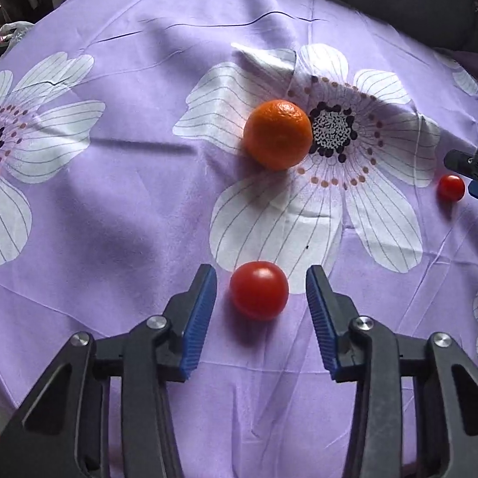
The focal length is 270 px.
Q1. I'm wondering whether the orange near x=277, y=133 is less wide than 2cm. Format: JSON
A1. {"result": false}

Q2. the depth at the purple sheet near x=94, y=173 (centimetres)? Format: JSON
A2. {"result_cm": 14.3}

